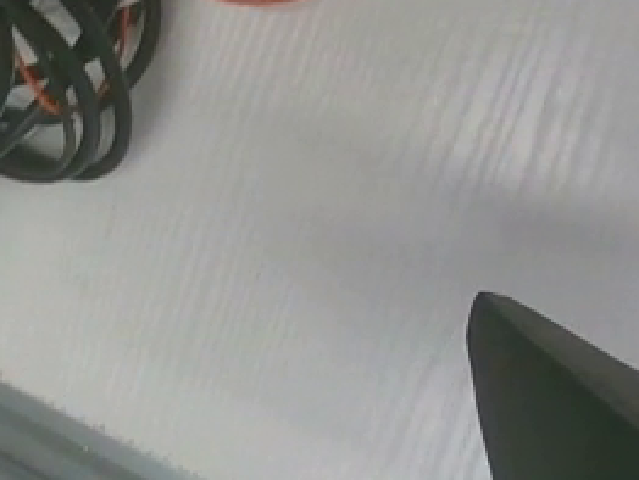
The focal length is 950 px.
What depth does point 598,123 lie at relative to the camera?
262mm

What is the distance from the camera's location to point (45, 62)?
0.249m

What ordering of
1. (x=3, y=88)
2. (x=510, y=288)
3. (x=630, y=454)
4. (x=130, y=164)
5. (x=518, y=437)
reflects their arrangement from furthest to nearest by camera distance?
(x=130, y=164) → (x=510, y=288) → (x=3, y=88) → (x=518, y=437) → (x=630, y=454)

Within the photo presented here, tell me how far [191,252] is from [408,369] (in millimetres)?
77

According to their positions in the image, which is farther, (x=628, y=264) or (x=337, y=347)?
(x=337, y=347)

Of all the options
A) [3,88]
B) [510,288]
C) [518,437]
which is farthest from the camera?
[510,288]

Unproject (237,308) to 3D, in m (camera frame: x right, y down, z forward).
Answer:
(-0.026, 0.021, 0.301)

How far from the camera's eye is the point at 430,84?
27.5 cm

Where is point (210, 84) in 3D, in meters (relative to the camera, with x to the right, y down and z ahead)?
(-0.034, -0.049, 0.296)

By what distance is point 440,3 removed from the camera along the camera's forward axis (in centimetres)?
27.2

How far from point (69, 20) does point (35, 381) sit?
0.424 ft

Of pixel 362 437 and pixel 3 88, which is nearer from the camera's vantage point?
pixel 3 88

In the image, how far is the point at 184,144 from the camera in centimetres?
30.1

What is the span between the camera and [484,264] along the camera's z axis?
275mm

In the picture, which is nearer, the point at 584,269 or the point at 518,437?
the point at 518,437

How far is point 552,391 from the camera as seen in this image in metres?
0.117

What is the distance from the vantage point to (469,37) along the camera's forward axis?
0.271 meters

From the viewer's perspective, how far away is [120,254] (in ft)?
1.023

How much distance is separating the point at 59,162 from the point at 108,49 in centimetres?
5.2

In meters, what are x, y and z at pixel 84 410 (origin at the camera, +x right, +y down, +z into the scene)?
(-0.082, 0.059, 0.324)

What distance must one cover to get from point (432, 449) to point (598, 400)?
7.37 inches

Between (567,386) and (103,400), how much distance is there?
0.771ft

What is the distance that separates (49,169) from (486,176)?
5.48 inches
